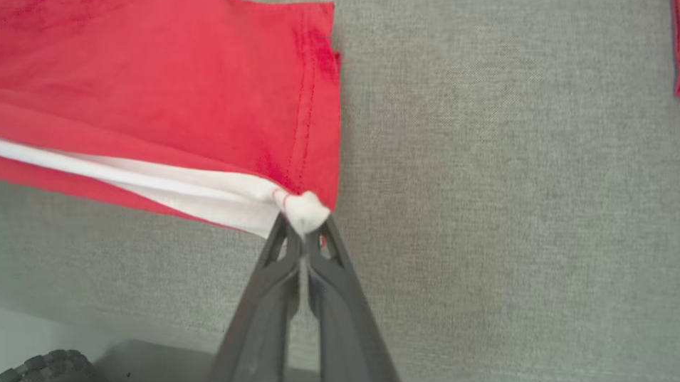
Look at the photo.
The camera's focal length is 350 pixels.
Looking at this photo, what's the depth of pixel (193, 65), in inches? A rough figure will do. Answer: Maybe 8in.
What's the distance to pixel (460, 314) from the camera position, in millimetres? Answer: That's 173mm.
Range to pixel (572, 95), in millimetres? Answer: Approximately 174mm.
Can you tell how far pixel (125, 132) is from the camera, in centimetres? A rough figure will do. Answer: That's 19cm.
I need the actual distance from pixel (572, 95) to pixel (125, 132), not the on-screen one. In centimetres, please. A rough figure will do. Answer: 24cm or so.
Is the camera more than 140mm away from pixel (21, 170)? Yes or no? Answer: yes
